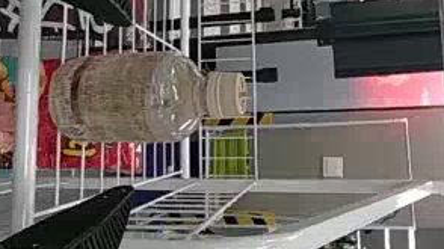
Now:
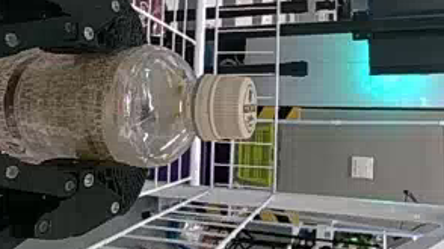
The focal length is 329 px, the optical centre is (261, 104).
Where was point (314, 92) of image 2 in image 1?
[286, 97]
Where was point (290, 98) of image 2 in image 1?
[265, 103]
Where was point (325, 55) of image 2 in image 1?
[294, 60]
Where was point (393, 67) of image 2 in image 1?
[355, 70]
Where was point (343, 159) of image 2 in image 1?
[315, 159]
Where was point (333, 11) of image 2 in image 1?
[298, 18]
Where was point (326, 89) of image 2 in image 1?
[296, 94]
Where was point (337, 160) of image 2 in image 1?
[309, 161]
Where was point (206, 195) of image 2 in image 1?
[195, 185]
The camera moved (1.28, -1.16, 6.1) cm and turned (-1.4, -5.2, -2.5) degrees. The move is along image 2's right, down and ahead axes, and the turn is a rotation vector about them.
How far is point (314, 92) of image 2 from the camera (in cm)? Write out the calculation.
Match in image 1: (286, 97)
Lens distortion: small
With the camera's turn undone = (286, 97) rotated by (1.4, 5.2, 2.5) degrees = (317, 91)
Disparity in x = 317 − 314 = 3 px, too small to triangulate
Depth by eye ≈ 200.9 cm
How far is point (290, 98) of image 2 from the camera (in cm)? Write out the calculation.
Match in image 1: (265, 103)
Lens distortion: small
With the camera's turn undone = (265, 103) rotated by (1.4, 5.2, 2.5) degrees = (295, 96)
Disparity in x = 295 − 290 = 5 px, too small to triangulate
Depth by eye ≈ 205.4 cm
